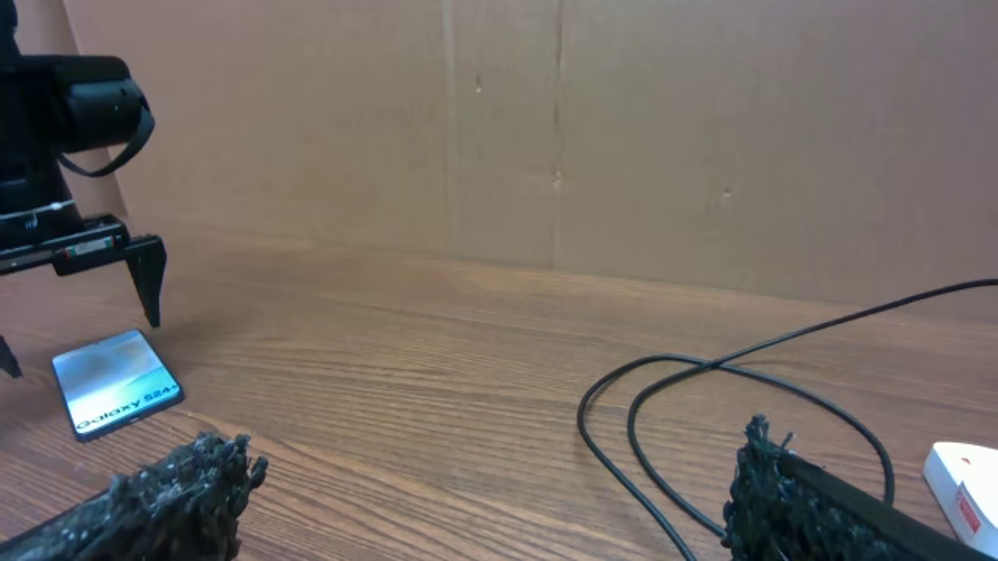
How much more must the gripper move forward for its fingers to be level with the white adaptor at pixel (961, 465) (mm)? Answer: Something like 162 mm.
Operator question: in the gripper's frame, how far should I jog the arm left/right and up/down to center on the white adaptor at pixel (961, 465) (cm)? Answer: Go 28.3 cm right and 16.0 cm down.
